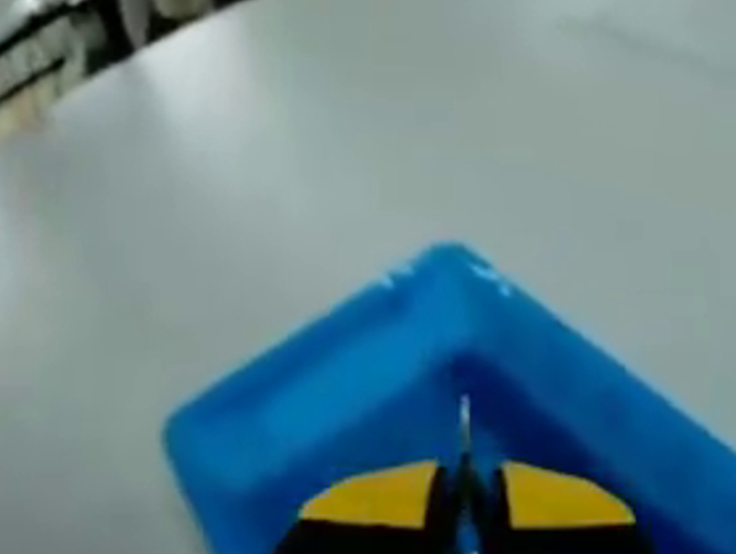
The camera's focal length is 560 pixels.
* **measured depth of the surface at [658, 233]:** 24 cm
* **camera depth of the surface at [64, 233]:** 38 cm
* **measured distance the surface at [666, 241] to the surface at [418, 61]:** 27 cm
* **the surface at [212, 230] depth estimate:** 33 cm
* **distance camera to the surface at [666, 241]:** 24 cm
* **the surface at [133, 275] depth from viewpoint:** 32 cm
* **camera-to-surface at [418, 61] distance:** 43 cm
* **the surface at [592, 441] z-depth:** 17 cm
